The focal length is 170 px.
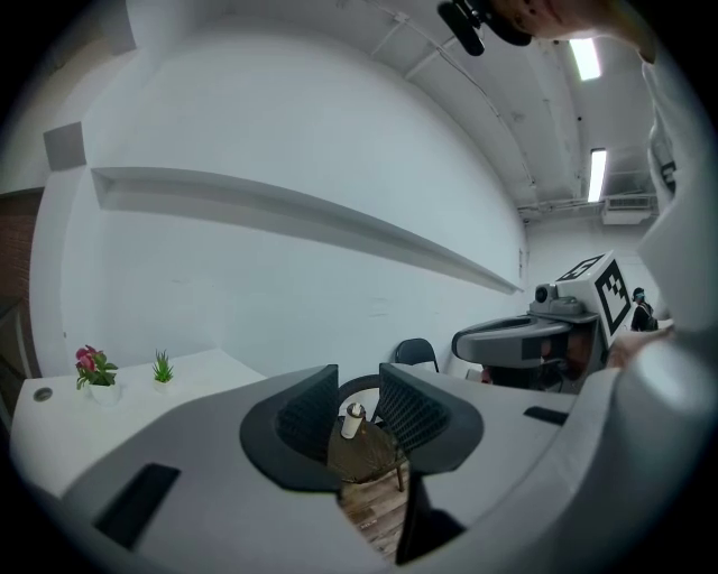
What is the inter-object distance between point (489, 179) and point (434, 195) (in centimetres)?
155.1

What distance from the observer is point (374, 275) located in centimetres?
99.0

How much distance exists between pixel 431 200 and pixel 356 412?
129.3 centimetres

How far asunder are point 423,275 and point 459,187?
0.860 meters

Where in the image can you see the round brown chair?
(365,454)

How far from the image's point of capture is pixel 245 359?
663 millimetres

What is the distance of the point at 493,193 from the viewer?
1697mm

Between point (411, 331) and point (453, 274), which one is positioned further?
point (453, 274)

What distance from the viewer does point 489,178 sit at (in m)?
1.672

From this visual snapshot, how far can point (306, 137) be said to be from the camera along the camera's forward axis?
594mm

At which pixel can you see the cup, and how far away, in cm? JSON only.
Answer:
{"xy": [352, 420], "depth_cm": 63.9}

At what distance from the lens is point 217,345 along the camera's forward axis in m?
0.599

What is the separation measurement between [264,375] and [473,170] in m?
2.488

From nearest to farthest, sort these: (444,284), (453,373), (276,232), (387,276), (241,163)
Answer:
(241,163) < (276,232) < (387,276) < (444,284) < (453,373)

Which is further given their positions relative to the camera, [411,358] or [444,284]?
[444,284]

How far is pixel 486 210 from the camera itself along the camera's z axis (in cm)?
153.5

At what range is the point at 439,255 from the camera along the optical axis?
1.298m

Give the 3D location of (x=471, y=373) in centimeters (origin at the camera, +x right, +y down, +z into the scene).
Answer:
(143.2, 112.7, 177.5)

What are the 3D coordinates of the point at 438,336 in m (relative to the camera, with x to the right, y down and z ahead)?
(0.697, 0.455, 1.379)
